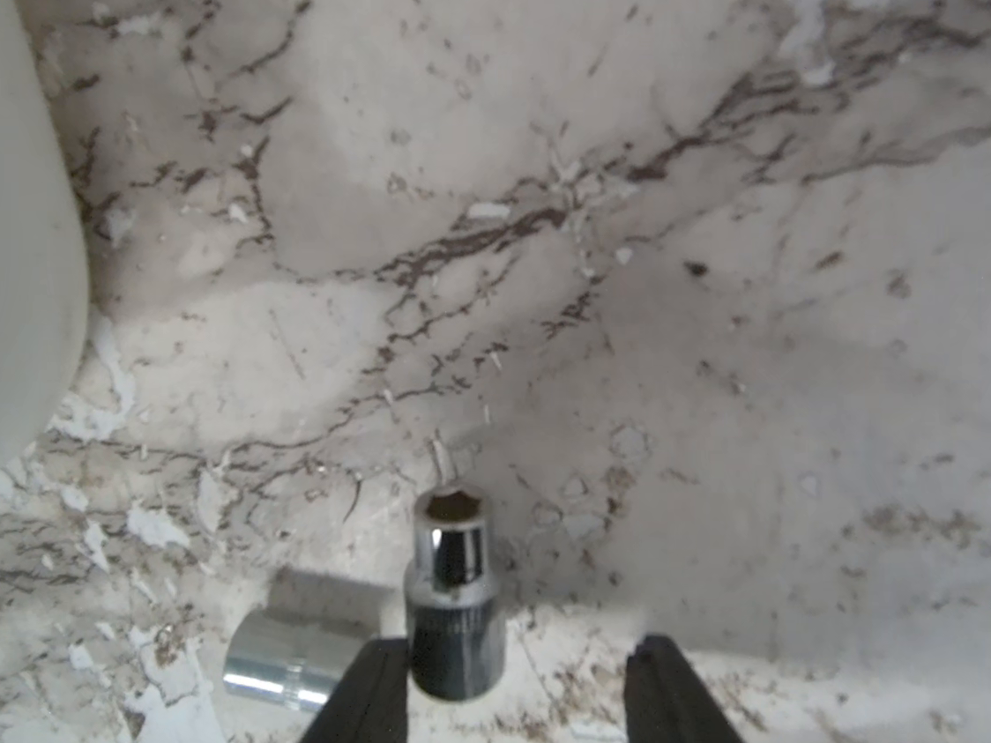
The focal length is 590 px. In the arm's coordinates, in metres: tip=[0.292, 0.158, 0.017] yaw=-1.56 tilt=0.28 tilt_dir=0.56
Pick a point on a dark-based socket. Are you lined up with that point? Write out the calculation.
Dark-based socket: pixel (457, 611)
Going straight down, the gripper lands at: (508, 656)
Offset right in the image ≈ -0.008 m
Offset up in the image ≈ 0.010 m
Image right, in the arm's axes = (cos(yaw), sin(yaw)) = (cos(-1.56), sin(-1.56)) = (0.011, -1.000)
Image up, in the arm's axes = (-sin(yaw), cos(yaw)) = (1.000, 0.011)
Move = offset right · image right + offset up · image up = -0.008 · (0.011, -1.000) + 0.010 · (1.000, 0.011) = (0.010, 0.008) m
Target = tip + move = (0.292, 0.158) + (0.010, 0.008) = (0.302, 0.166) m
Distance to move = √(0.010² + 0.008²) = 0.013 m
Lined up (within 0.02 m)? 0.013 < 0.02, so yes
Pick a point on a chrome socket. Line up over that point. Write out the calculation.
Chrome socket: pixel (294, 655)
Going straight down, the gripper lands at: (508, 656)
Offset right in the image ≈ -0.038 m
Offset up in the image ≈ -0.003 m
Image right, in the arm's axes = (cos(yaw), sin(yaw)) = (cos(-1.56), sin(-1.56)) = (0.011, -1.000)
Image up, in the arm's axes = (-sin(yaw), cos(yaw)) = (1.000, 0.011)
Move = offset right · image right + offset up · image up = -0.038 · (0.011, -1.000) + (-0.003) · (1.000, 0.011) = (-0.003, 0.038) m
Target = tip + move = (0.292, 0.158) + (-0.003, 0.038) = (0.289, 0.196) m
Distance to move = √((-0.003)² + 0.038²) = 0.038 m
Lined up before moving (within 0.02 m)? 0.038 ≥ 0.02, so no
